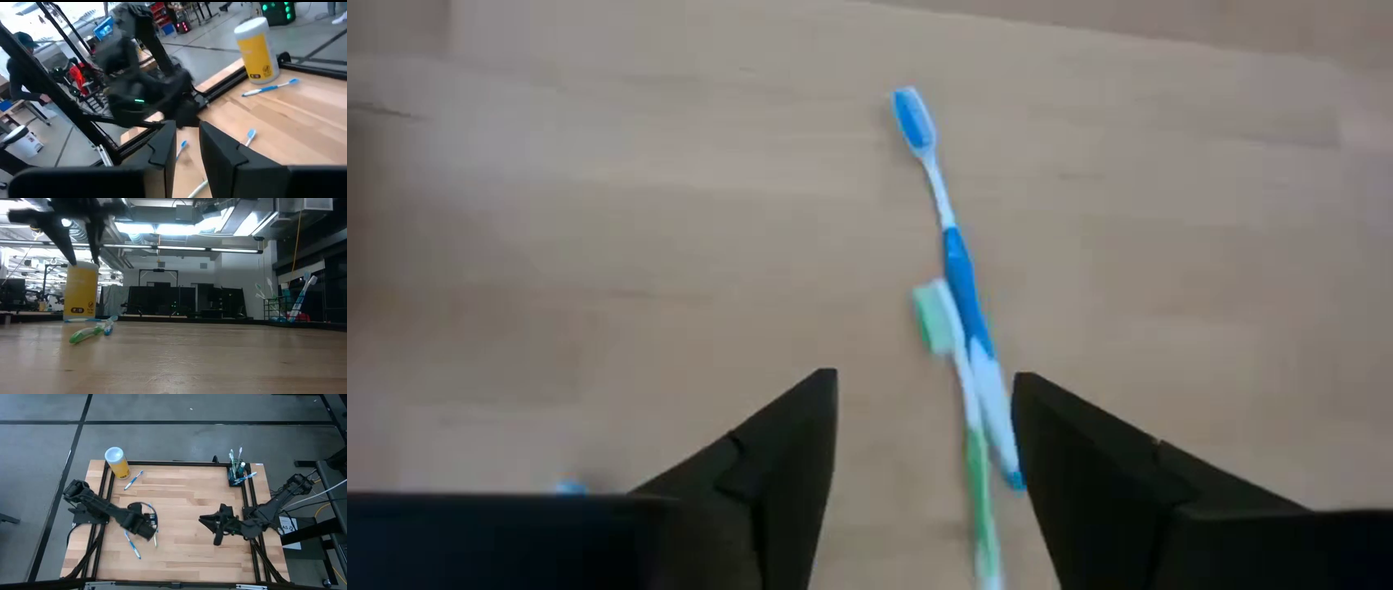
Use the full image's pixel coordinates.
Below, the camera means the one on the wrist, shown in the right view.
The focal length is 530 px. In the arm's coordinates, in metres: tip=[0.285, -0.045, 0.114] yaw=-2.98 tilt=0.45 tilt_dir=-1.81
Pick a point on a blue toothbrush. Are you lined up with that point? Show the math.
Blue toothbrush: at (952, 270)
Where the gripper would land: (846, 363)
Offset right in the picture: about 0.047 m
Offset up in the picture: about 0.040 m
Picture right, in the arm's axes = (cos(yaw), sin(yaw)) = (cos(-2.98), sin(-2.98)) = (-0.987, -0.161)
Picture up, in the arm's axes = (-sin(yaw), cos(yaw)) = (0.161, -0.987)
Move = offset right * picture right + offset up * picture up = 0.047 * (-0.987, -0.161) + 0.040 * (0.161, -0.987) = (-0.040, -0.047) m
Target = tip + move = (0.285, -0.045) + (-0.040, -0.047) = (0.245, -0.092) m
Distance to move = sqrt((-0.040)^2 + (-0.047)^2) = 0.062 m
Lined up (within 0.02 m)? 0.062 >= 0.02, so no
